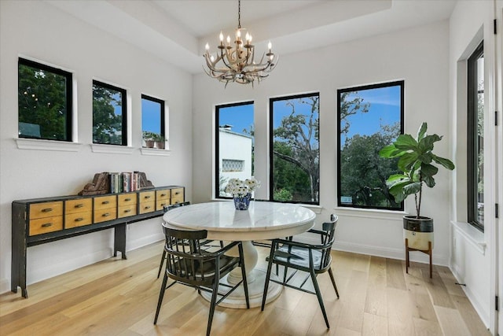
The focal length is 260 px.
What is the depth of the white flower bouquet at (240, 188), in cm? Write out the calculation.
Opposite edges: (225, 185), (259, 185)
Actual span ≈ 34.8 cm
Apparent span = 259 - 225 = 34 px
Depth = focal length × actual span / apparent span = 260 × 34.8 / 34 = 266.1 cm
